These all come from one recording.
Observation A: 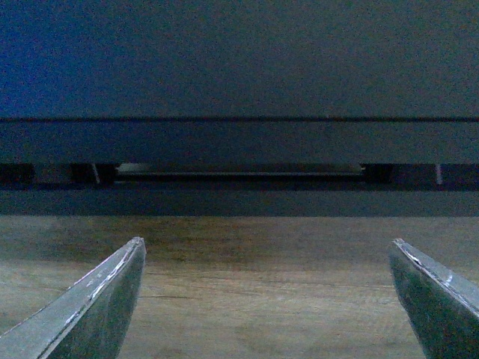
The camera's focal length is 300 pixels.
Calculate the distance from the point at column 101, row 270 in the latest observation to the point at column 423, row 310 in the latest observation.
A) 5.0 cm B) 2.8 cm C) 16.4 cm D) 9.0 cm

D

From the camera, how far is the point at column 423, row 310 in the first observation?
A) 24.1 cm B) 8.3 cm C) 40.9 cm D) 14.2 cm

B

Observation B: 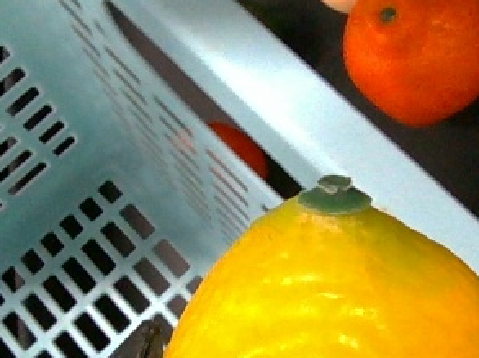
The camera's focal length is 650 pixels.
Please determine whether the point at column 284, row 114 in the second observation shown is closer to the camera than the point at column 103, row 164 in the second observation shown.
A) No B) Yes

B

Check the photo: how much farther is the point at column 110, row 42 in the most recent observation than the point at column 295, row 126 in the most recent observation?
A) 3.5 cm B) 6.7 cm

B

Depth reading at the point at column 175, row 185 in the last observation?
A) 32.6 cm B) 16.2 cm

A

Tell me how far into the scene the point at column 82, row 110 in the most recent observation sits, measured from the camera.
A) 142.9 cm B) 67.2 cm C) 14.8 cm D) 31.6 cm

D

